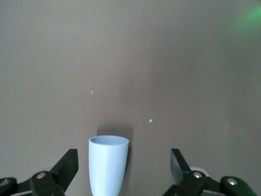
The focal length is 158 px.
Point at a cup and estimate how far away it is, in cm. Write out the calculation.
Pixel: (107, 164)
Edges: (88, 165), (126, 165)
Size in pixels = 126 − 88 = 38 px
Physical size ≈ 6.9 cm
Distance = focal length × physical size / size in pixels = 158 × 6.9 / 38 = 28.7 cm
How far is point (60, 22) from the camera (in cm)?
36.8
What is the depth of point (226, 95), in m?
0.400
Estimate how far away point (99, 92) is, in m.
0.360
